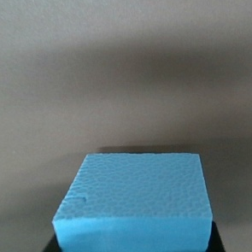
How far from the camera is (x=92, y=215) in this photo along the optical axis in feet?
0.413

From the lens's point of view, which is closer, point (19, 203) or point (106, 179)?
point (106, 179)

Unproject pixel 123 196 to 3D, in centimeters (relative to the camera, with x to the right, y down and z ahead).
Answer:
(-0.1, 2.9, 13.8)

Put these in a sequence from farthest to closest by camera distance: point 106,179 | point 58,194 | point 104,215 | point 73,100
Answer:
point 58,194 → point 73,100 → point 106,179 → point 104,215

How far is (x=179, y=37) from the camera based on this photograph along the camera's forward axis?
6.46 inches

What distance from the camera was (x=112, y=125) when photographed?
18.1cm

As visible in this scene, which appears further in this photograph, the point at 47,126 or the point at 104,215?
the point at 47,126

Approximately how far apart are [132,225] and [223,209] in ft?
0.312

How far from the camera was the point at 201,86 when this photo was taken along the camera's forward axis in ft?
0.568

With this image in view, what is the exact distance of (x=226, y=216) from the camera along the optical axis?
0.202 m

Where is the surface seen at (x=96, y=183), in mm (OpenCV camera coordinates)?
(-13, 25, 151)

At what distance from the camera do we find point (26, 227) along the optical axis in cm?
20.4

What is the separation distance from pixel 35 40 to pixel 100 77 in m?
0.036

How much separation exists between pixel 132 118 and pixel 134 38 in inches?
1.66

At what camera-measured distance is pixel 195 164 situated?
16.8 cm

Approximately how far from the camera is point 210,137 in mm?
183

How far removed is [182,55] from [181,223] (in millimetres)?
85
